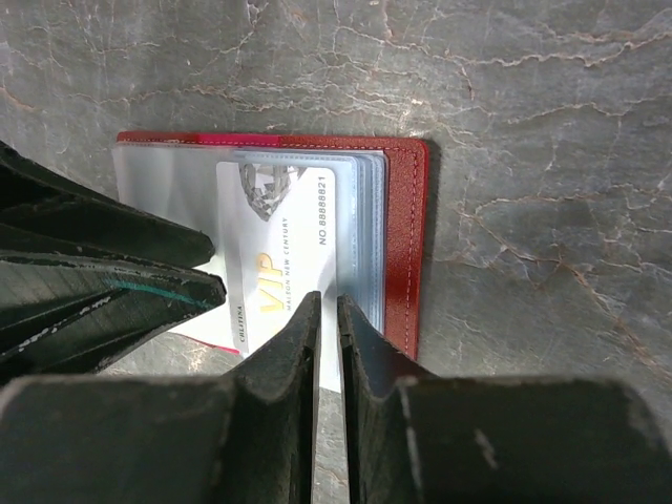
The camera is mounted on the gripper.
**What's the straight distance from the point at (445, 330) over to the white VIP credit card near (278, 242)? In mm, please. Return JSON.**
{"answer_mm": 70}

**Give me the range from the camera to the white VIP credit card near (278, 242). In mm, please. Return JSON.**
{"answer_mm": 158}

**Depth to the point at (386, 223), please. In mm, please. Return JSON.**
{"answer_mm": 142}

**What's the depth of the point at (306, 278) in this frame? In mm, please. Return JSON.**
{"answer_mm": 157}

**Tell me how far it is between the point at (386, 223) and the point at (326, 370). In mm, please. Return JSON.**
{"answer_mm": 67}

